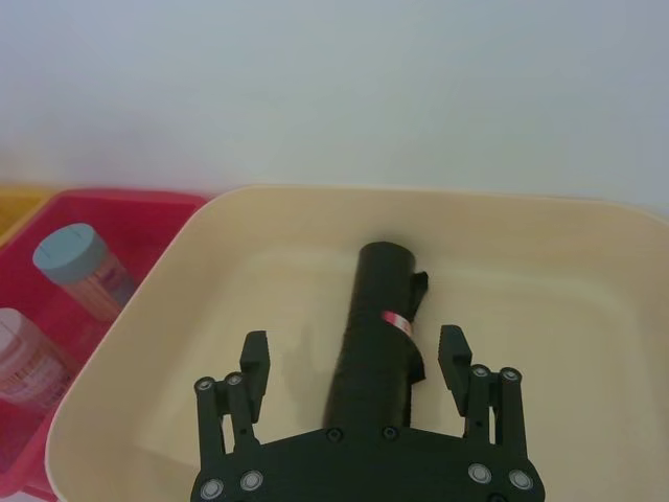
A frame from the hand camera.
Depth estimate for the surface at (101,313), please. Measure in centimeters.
35.3 cm.
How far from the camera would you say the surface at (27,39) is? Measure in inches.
It's roughly 13.3 in from the lens.
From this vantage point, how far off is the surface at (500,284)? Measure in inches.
It's 12.7 in away.
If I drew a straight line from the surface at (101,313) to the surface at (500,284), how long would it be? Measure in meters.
About 0.334 m.
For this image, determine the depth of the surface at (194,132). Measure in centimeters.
About 35.6 cm.
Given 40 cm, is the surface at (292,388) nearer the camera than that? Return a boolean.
True
